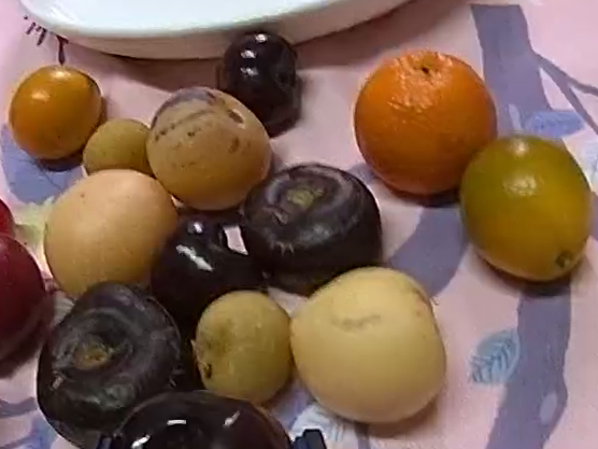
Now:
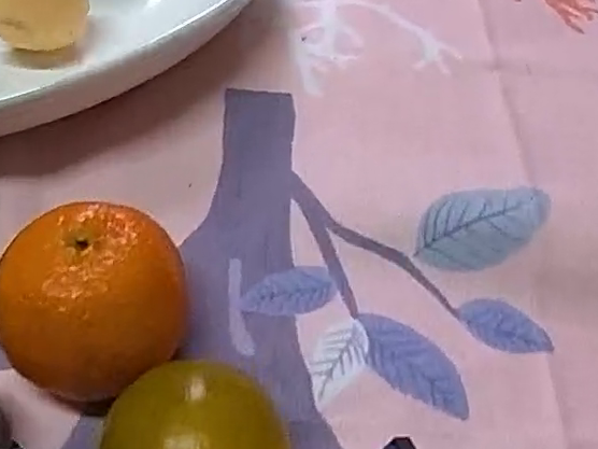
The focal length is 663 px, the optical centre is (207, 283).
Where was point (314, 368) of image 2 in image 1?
[583, 165]
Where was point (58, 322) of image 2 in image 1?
[419, 120]
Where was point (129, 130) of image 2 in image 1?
[406, 34]
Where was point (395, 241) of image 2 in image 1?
out of view
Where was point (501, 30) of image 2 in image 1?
out of view
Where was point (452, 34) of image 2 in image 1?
out of view
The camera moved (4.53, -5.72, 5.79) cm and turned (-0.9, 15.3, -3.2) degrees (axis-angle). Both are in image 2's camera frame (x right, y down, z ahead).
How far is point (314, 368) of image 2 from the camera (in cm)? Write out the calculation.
Match in image 1: (583, 165)
Lens distortion: too large to triangulate
Depth ≈ 15.9 cm
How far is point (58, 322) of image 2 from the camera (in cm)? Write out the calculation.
Match in image 1: (419, 120)
Lens distortion: too large to triangulate
Depth ≈ 13.6 cm
